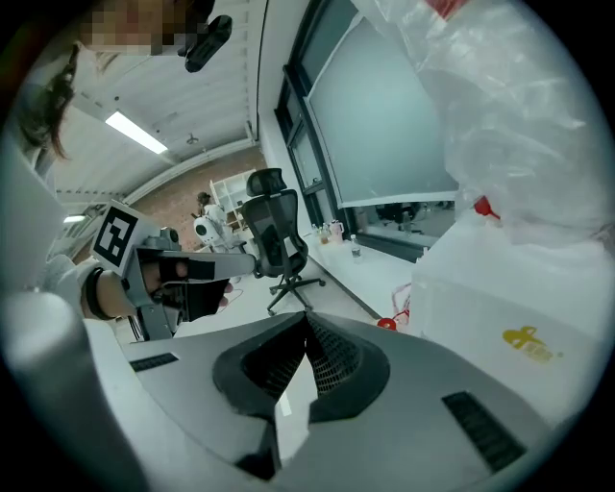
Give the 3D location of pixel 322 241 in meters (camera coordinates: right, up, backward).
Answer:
(0.190, 0.009, -1.730)

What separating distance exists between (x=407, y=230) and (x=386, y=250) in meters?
0.220

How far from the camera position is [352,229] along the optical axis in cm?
158.9

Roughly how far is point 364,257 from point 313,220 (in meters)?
1.496

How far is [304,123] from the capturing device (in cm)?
129.4

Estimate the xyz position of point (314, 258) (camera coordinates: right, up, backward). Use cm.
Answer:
(11.5, -22.0, -203.2)

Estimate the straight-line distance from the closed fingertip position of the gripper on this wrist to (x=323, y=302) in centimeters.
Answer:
132.6

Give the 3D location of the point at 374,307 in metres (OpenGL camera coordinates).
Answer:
(0.470, -0.455, -0.903)

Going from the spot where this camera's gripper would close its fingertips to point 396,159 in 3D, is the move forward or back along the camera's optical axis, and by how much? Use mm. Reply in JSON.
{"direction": "forward", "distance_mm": 597}

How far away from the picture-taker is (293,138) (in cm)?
181.7

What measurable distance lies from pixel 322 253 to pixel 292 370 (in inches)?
60.86

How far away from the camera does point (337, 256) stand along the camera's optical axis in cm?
131.6

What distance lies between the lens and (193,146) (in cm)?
224.5

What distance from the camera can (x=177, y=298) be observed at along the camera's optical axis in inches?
4.88

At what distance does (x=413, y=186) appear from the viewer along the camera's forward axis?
2.240ft

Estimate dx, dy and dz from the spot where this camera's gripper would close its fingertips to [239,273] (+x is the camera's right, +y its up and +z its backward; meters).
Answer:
(-0.064, 0.020, -0.039)

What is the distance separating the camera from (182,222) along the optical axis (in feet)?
9.243

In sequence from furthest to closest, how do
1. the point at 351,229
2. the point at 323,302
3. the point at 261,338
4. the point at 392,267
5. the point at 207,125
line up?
1. the point at 207,125
2. the point at 351,229
3. the point at 323,302
4. the point at 392,267
5. the point at 261,338

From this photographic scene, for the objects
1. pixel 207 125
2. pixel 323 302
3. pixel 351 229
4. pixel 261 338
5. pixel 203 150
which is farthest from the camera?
pixel 203 150

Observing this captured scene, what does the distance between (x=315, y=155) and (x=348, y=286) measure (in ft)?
4.416

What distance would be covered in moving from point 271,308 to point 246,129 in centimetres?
337.3

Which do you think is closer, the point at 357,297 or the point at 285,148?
the point at 357,297

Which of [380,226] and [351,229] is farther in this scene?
[351,229]

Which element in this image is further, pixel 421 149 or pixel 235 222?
pixel 235 222

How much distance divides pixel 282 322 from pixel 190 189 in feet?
13.033

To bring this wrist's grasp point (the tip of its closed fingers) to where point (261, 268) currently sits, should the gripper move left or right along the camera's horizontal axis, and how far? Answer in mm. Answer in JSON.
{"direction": "left", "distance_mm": 362}

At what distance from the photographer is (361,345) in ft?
0.205
